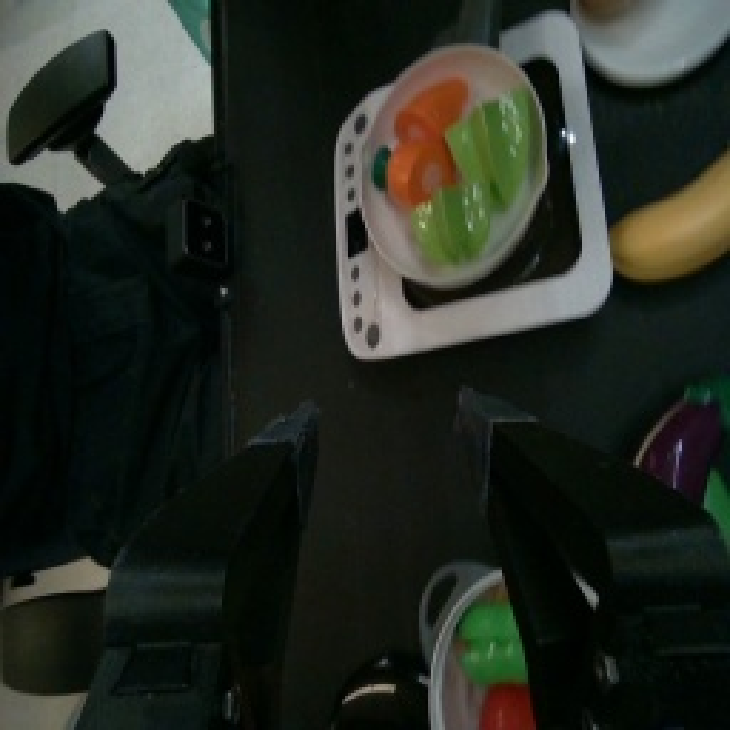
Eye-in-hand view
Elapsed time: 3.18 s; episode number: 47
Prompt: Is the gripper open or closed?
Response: The gripper is open.

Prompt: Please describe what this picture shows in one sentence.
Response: A black two-fingered gripper is positioned over a dark table holding toy food, a pan on a white toy stove, and other dishes.

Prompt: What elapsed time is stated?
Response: The stated elapsed time is 3.18 s.

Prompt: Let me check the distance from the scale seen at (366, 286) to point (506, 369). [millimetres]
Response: That's roughly 107mm.

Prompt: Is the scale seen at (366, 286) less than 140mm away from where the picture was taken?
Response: no

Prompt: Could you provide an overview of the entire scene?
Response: The view looks down on a dark tabletop with a white toy cooktop, on which a pan holds orange and green toy food pieces. A yellow banana, a purple eggplant, a white plate, and a container with green and red items are also visible. To the left, beyond the table edge, there are dark fabric and parts of what appears to be a chair on a light floor.

